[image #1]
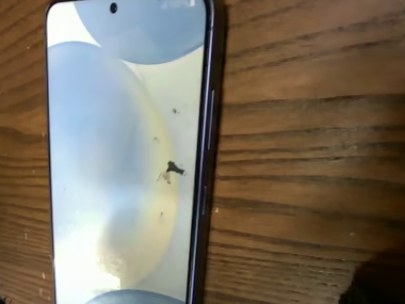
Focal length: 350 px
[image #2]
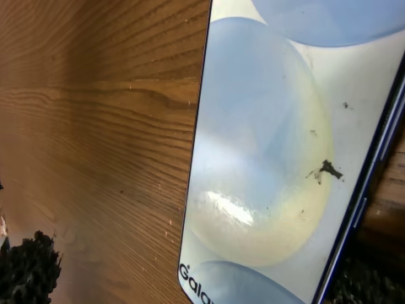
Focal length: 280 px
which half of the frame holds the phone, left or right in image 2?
right
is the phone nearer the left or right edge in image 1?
left
